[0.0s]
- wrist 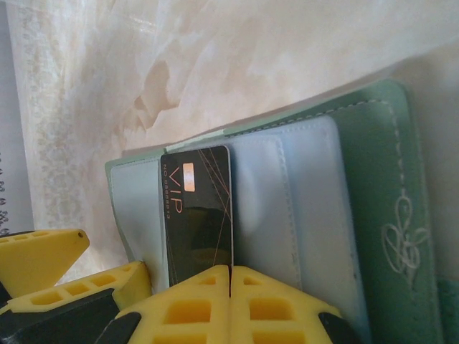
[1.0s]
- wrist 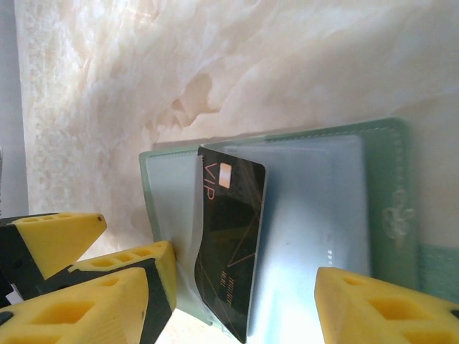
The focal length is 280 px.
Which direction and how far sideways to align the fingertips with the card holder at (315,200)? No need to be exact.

34 mm right

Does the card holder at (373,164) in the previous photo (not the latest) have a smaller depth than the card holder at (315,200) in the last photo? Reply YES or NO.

YES

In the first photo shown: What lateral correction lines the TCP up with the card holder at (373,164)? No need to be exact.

32 mm right

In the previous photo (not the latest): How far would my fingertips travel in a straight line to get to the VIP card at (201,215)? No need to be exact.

27 mm

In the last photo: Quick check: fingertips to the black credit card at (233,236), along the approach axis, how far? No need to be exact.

45 mm

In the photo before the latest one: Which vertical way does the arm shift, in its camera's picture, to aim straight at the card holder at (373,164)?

up

